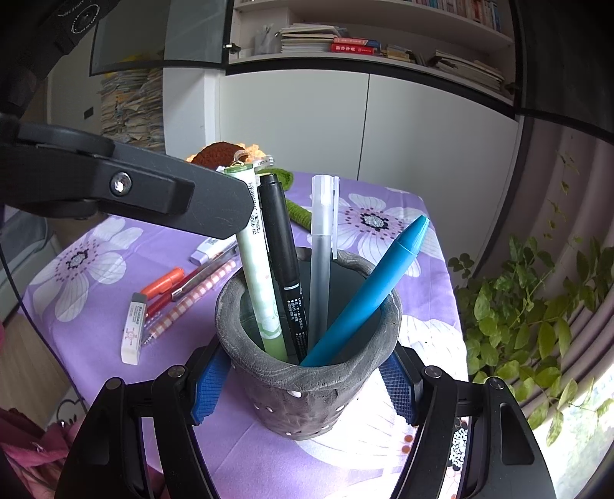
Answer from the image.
Find which of the spot at column 210, row 115 and the black marker at column 284, row 261 lies farther from the camera.
Options: the black marker at column 284, row 261 | the spot at column 210, row 115
the spot at column 210, row 115
Is the blue pen at column 368, row 292 or the frosted pen at column 321, row 246 the nearer one?
Options: the frosted pen | the blue pen
the blue pen
How far are the blue pen at column 368, row 292 and the checked pen at column 190, row 301 from each other?
Options: 37.3 cm | 8.2 cm | 17.5 cm | 79.5 cm
17.5 cm
Find which of the eraser at column 132, row 330 and the checked pen at column 190, row 301 lies farther from the camera.
Options: the eraser | the checked pen
the checked pen
Depth-wise, how much farther is the orange marker at column 163, row 280 than the green pen at column 257, row 269?
Options: 37.3 cm | 21.6 cm | 12.4 cm
12.4 cm
Depth reading at the spot at column 435, row 194?
Options: 29.6 cm | 66.7 cm | 44.4 cm | 100.3 cm
66.7 cm
Say how far the orange marker at column 163, row 280 is from the eraser at column 132, row 330.
Options: 6.9 cm | 1.1 cm | 2.0 cm | 3.7 cm
6.9 cm
So is the spot at column 456, row 130 further from the camera than 30 cm, would you say?
Options: No | Yes
Yes
